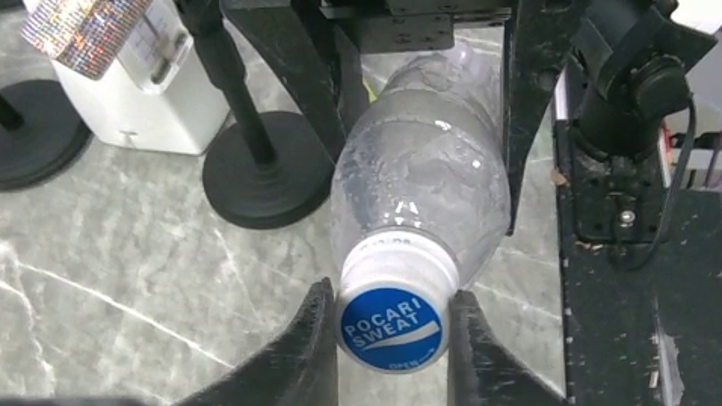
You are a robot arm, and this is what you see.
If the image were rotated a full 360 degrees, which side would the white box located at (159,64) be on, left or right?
left
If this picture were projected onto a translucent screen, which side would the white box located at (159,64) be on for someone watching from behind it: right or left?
right
